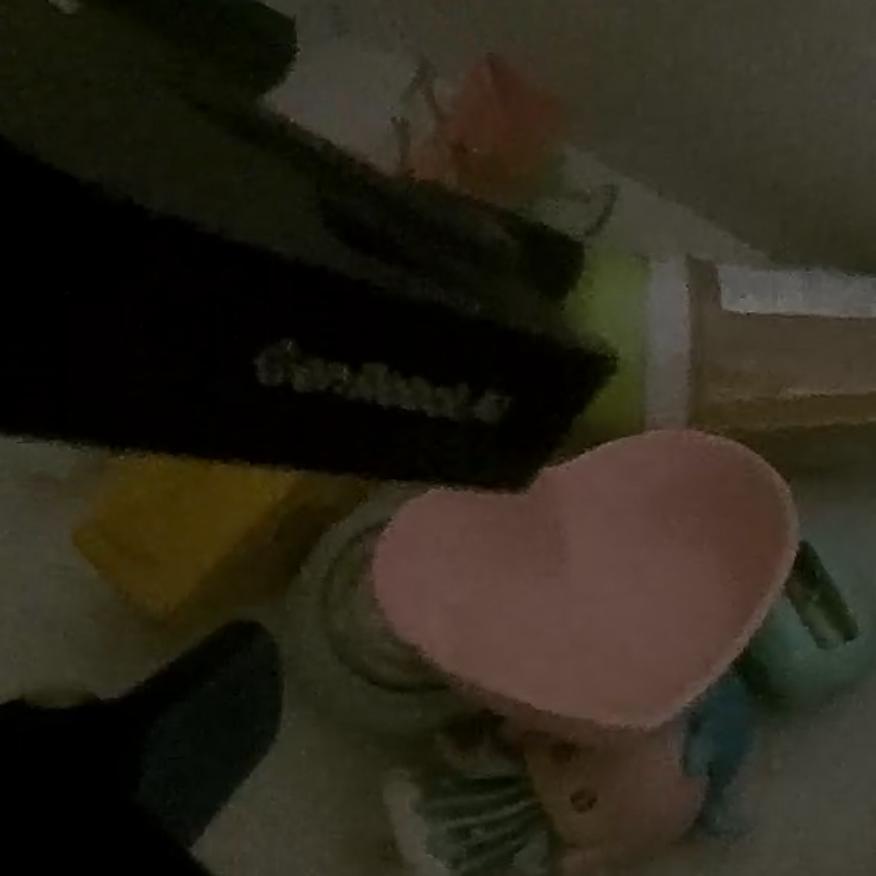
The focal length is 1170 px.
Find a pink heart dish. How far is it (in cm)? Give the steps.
Pixel: (587, 598)
Endpoints: (413, 645), (797, 540)
Apparent size = √((797 − 413)² + (645 − 540)²) = 398 px
True size ≈ 6.9 cm
Depth = focal length × true size ÷ apparent size = 1170 × 6.9 ÷ 398 = 20.3 cm
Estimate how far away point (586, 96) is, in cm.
28.4
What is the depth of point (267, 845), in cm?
21.5
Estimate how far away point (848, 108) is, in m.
0.235
